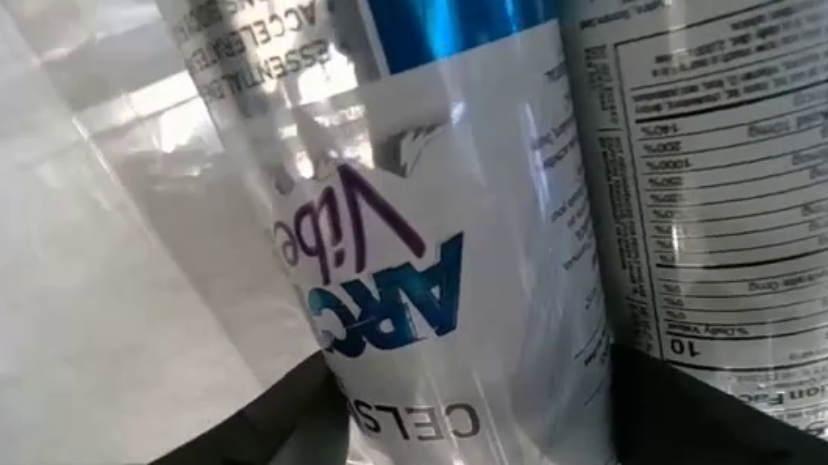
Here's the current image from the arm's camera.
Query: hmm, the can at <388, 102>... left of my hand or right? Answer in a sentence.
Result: The can at <388, 102> is positioned to the gripper's left.
